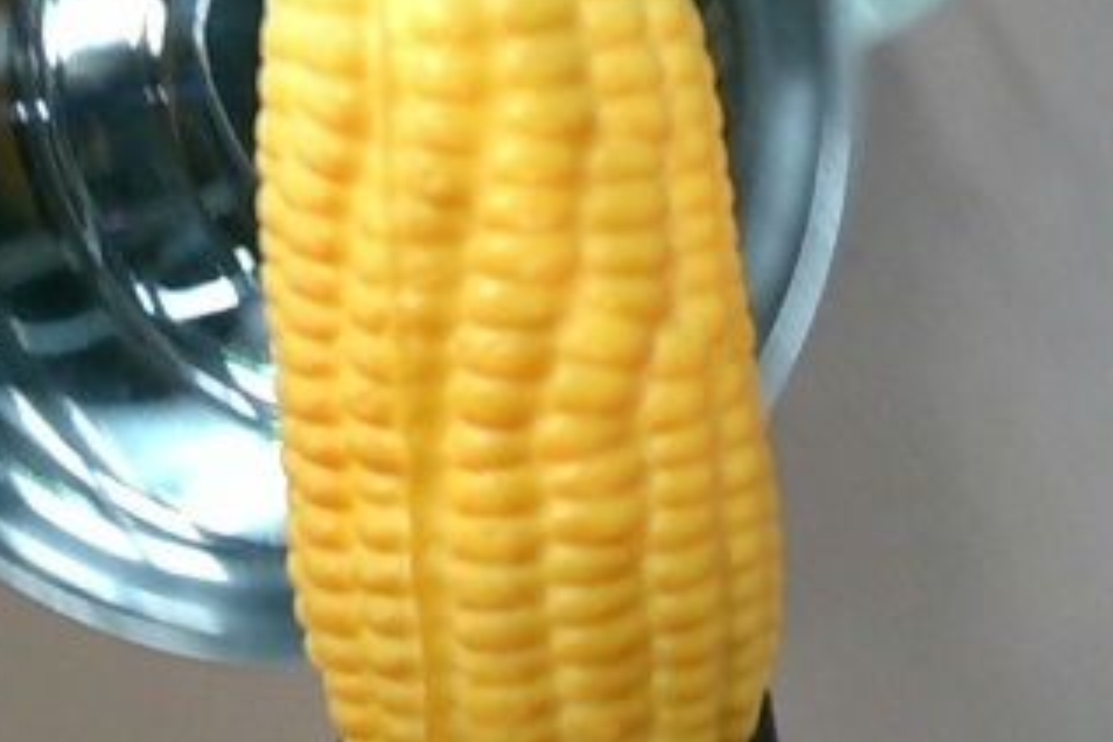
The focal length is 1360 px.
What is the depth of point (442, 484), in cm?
11.7
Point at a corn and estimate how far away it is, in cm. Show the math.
Pixel: (533, 516)
Edges: (272, 324), (743, 280)
Span in the image = √((743 − 272)² + (324 − 280)²) = 473 px
True span ≈ 4.2 cm
Distance from the camera = focal length × true span ÷ span in the image = 1360 × 4.2 ÷ 473 = 12.1 cm
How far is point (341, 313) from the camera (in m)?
0.116
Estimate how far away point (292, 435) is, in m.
0.121
